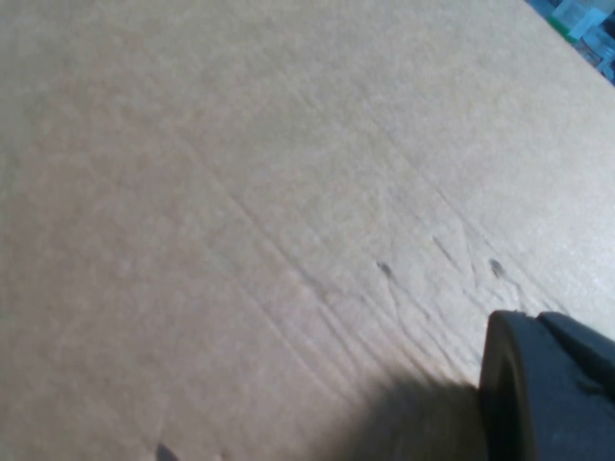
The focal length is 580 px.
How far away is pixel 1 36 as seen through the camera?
0.158 m

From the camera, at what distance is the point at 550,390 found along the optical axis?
3.47 inches

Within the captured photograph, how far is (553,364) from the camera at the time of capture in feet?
0.315

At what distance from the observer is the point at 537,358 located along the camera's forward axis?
0.097 meters

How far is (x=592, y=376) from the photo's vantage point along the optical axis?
0.093 m

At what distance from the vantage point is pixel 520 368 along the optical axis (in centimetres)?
9.6

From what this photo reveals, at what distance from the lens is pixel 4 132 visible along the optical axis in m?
0.139

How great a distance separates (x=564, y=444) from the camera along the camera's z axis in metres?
0.074
